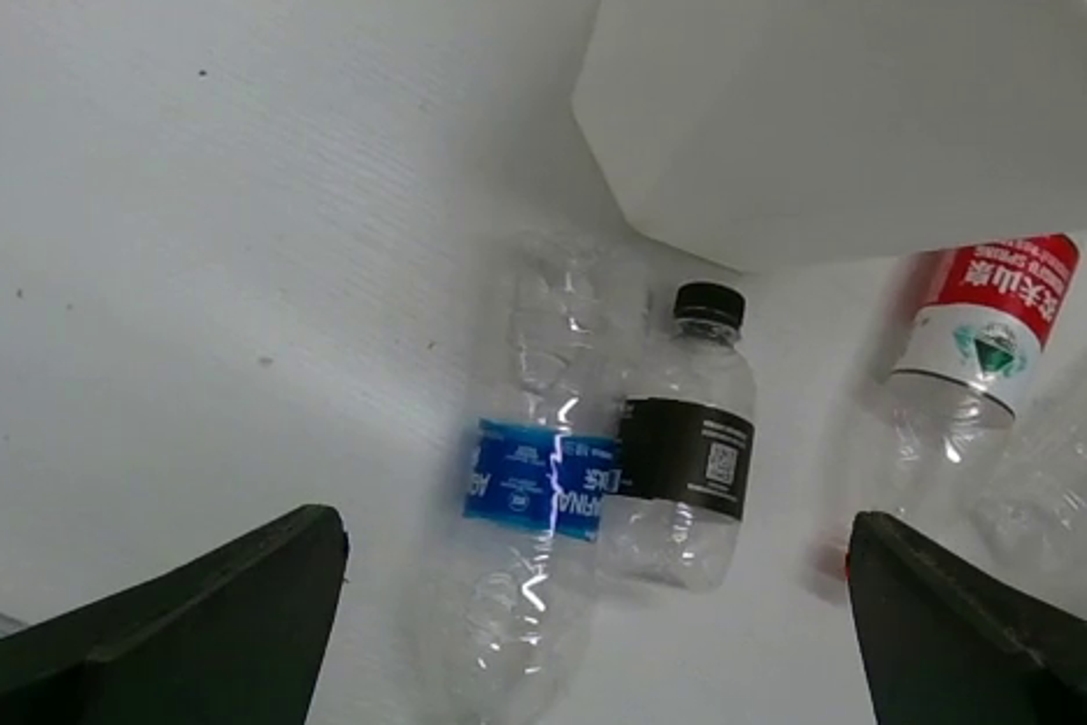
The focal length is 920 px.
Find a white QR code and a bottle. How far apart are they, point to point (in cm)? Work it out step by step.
White QR code: pixel (721, 454), depth ≈ 38.1 cm
Bottle: pixel (674, 517), depth ≈ 37.7 cm
Gap across the image ≈ 3.2 cm
Depth gap = 38.1 - 37.7 = 0.4 cm
Total distance = √(gap across the image² + depth gap²) = √(3.2² + 0.4²) = 3.2 cm
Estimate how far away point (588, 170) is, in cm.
42.4
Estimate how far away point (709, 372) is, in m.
0.394
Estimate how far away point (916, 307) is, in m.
0.482
